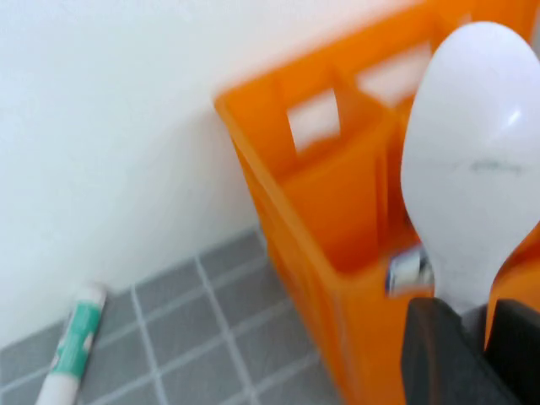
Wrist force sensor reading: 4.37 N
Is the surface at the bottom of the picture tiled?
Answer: Yes, with grey tiles.
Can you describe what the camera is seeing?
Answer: A bright orange plastic container with openings in its sides stands on a grey tiled surface against a pale wall. A smooth, shiny, spoon-shaped object with black parts below it is in front of the container on the right. A green and white tube lies on the tiles at the lower left.
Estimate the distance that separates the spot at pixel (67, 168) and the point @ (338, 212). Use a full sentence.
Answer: The direct distance between the spot at pixel (67, 168) and the point @ (338, 212) works out to 17.1 cm.
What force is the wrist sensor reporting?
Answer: The wrist sensor is reporting a force of 4.37 N.
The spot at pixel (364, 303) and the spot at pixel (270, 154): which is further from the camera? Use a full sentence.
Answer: Between the spot at pixel (364, 303) and the spot at pixel (270, 154), the more distant from the lens is the spot at pixel (270, 154).
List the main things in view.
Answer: Orange container, spoon-shaped object, green and white tube, grey tiles, pale wall
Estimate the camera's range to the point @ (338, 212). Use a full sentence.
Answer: The point @ (338, 212) sits 31.7 cm from the camera.
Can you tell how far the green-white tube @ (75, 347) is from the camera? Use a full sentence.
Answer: The camera is separated from the green-white tube @ (75, 347) by 35.4 cm.
